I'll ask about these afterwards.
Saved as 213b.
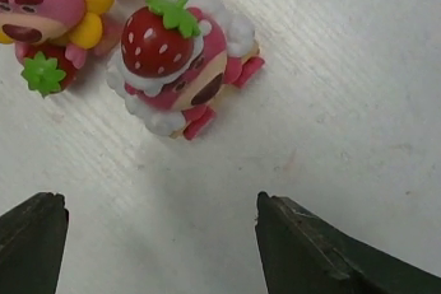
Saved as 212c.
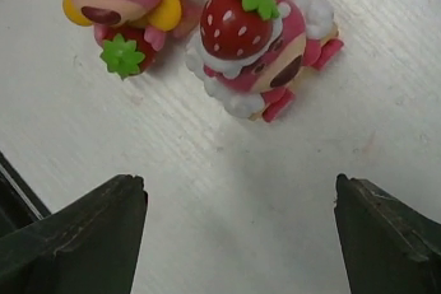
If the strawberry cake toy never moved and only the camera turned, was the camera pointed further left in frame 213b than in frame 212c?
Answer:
no
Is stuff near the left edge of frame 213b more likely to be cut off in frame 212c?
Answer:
no
